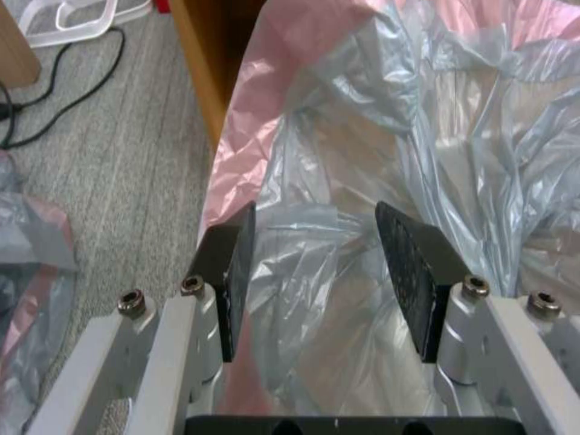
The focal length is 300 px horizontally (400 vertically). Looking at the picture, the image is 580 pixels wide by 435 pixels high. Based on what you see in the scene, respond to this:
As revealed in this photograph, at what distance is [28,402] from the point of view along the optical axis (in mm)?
372

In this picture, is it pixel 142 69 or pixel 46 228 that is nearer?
pixel 46 228

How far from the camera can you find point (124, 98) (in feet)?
2.100

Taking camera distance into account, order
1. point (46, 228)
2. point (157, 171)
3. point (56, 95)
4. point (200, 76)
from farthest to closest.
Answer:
point (56, 95), point (157, 171), point (46, 228), point (200, 76)

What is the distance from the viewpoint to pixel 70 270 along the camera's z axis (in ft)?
1.431

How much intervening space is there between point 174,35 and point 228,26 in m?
0.224

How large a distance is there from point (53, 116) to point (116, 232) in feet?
1.051

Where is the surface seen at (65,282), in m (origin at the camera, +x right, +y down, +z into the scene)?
(-0.340, 0.073, 0.442)

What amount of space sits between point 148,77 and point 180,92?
0.322 ft

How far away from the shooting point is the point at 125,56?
0.707 metres

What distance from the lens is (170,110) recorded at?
0.610m

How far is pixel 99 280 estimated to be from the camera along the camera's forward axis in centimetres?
45.0

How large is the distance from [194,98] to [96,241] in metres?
0.284

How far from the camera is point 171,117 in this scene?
600mm

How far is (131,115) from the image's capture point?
613 mm

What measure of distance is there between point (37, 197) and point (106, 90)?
23.3 centimetres

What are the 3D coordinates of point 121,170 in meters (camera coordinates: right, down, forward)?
(-0.316, -0.067, 0.547)

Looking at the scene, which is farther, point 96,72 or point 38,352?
point 96,72

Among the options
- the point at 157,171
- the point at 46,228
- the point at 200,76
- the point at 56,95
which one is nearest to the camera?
the point at 200,76

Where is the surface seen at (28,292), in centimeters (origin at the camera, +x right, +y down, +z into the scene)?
(-36.2, 7.7, 40.5)

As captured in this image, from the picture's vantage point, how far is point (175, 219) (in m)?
0.489

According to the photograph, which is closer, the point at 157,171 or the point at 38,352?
the point at 38,352

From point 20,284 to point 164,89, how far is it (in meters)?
0.382
